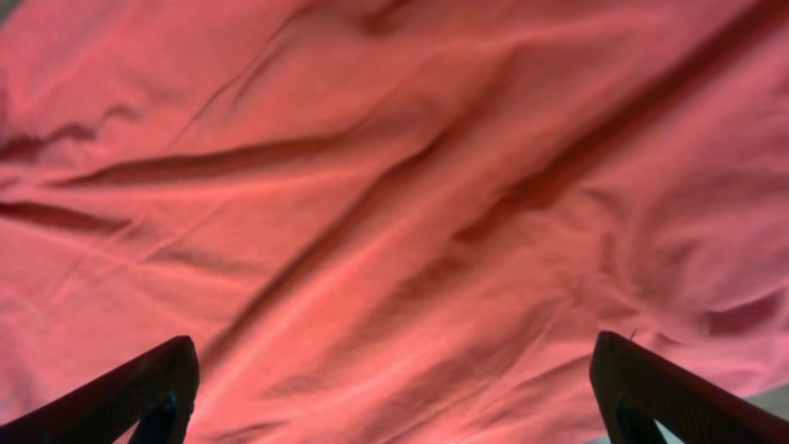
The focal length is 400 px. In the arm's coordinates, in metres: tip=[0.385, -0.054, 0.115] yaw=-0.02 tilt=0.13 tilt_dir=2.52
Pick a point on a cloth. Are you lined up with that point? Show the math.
Cloth: pixel (385, 191)
Where the gripper would land: (417, 202)
Gap right in the image: about -0.017 m
Gap up in the image: about 0.006 m
Image right, in the arm's axes = (cos(yaw), sin(yaw)) = (cos(-0.02), sin(-0.02)) = (1.000, -0.020)
Image up, in the arm's axes = (-sin(yaw), cos(yaw)) = (0.020, 1.000)
Move = gap right * image right + gap up * image up = -0.017 * (1.000, -0.020) + 0.006 * (0.020, 1.000) = (-0.017, 0.006) m
New position = tip + move = (0.385, -0.054) + (-0.017, 0.006) = (0.368, -0.048) m
Length of the move = sqrt((-0.017)^2 + 0.006^2) = 0.018 m
Lined up (within 0.02 m)? 0.018 < 0.02, so yes
